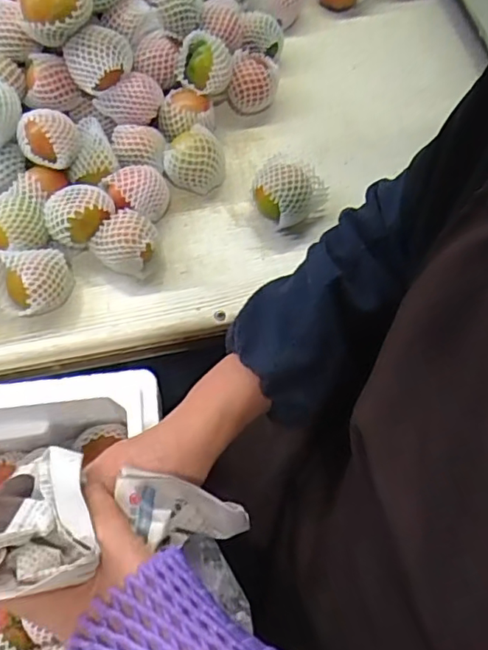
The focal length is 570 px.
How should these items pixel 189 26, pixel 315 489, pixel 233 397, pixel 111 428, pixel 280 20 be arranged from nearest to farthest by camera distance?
pixel 233 397
pixel 315 489
pixel 111 428
pixel 189 26
pixel 280 20

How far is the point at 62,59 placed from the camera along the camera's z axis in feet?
1.871

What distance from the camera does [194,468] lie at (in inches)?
15.76

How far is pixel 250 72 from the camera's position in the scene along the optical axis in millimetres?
606

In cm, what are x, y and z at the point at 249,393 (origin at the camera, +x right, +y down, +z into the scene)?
(0.4, 5.1, 42.8)

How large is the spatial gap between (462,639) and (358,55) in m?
0.630

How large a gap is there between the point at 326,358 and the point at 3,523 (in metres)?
0.240

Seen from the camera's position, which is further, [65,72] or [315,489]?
[65,72]

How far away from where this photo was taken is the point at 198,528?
38.7 cm

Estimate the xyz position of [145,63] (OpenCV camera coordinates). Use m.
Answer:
(-0.101, -0.269, 0.583)

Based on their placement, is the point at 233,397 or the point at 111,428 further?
the point at 111,428

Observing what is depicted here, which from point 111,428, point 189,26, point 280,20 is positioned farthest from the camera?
point 280,20

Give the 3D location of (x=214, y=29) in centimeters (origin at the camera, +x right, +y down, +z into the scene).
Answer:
(-3.2, -31.5, 60.5)

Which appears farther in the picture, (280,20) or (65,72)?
(280,20)

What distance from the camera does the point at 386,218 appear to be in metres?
0.426

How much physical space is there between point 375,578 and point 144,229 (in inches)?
13.54

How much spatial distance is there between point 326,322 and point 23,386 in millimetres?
275

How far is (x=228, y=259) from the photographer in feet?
1.849

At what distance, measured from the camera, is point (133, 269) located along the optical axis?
0.529 m

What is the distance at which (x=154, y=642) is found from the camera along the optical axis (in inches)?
11.98

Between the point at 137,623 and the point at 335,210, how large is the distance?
0.424 m

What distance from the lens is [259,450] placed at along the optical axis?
552 mm

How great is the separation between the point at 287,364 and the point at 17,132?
1.102 ft
